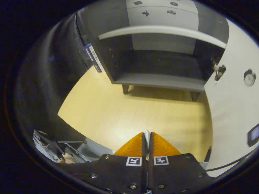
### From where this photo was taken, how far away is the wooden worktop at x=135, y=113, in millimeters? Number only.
349

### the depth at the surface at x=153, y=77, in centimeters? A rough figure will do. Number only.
29

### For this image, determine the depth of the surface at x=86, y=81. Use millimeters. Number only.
539

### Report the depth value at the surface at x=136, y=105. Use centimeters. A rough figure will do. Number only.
37

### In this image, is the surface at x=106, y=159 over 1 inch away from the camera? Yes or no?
yes

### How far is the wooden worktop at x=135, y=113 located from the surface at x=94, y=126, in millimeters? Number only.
198

